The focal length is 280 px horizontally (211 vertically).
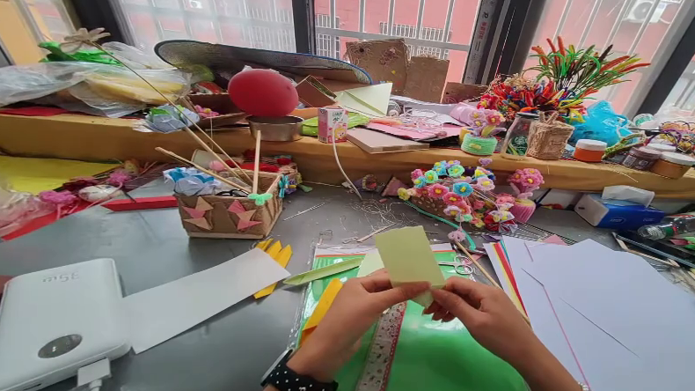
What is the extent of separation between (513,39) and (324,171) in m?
0.91

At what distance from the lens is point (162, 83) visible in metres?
0.80

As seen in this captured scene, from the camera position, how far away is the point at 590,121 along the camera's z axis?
1.909 ft

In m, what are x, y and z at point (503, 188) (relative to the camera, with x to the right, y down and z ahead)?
(0.351, -0.020, 0.569)

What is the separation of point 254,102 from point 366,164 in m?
0.25

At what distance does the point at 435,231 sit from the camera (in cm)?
48.3

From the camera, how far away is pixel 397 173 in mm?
600

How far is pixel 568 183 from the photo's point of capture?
0.50 meters

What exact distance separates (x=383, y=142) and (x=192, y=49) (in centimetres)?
67.6

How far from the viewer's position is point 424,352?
0.30m

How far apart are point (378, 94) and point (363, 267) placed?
2.563ft

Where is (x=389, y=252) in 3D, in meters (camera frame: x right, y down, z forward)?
(0.042, 0.074, 0.278)

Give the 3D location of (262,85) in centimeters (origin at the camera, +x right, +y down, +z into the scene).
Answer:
(-14.6, -26.7, 55.0)

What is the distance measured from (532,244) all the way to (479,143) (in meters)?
0.27

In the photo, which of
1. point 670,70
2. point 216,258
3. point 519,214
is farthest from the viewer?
point 670,70

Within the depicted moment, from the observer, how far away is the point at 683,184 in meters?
0.43

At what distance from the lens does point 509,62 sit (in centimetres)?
85.9

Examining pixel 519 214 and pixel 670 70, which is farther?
pixel 670 70

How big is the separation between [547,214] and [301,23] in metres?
1.12

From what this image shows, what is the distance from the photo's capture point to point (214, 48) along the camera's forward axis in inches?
32.46

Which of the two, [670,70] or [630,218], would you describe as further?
[670,70]

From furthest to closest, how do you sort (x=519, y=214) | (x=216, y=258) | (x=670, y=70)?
(x=670, y=70)
(x=519, y=214)
(x=216, y=258)

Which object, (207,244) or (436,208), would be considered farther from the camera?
(436,208)
